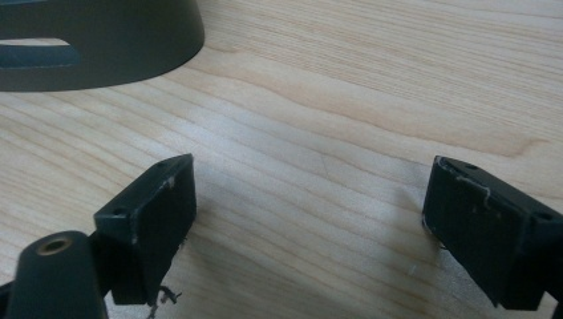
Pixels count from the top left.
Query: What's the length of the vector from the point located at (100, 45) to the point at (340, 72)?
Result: Estimated: 10.0 centimeters.
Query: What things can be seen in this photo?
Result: Two black gripper jaws and part of a dark, curved object with a slot in it are seen over a light wood-grain surface.
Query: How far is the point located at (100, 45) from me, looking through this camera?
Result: Depth: 11.1 centimeters.
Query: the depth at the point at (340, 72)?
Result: That's 13.2 centimeters.
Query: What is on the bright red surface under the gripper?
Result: The surface is pale wood, not red.
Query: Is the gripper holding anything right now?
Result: No, its jaws are apart with nothing between them.
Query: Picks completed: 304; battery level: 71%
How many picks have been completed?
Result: 304 picks have been completed.
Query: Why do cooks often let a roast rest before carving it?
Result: Resting helps the meat keep more of its juices when it is cut.
